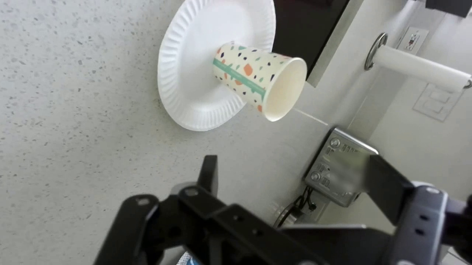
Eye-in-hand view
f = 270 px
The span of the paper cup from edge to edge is 7.1cm.
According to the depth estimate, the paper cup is 32.9cm from the camera.
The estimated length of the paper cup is 12.8cm.
